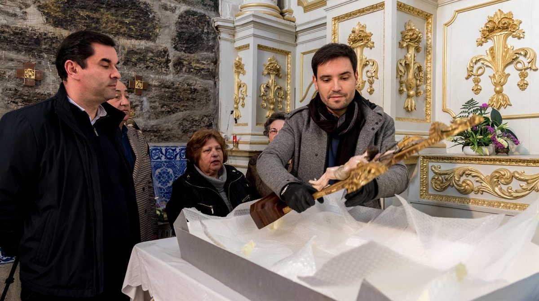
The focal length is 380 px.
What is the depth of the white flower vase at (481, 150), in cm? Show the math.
Edges: (462, 151), (494, 150)
True size ≈ 21.7 cm
Size in pixels = √((494 − 462)² + (151 − 150)²) = 32 px
Distance = focal length × true size ÷ size in pixels = 380 × 21.7 ÷ 32 = 257.7 cm
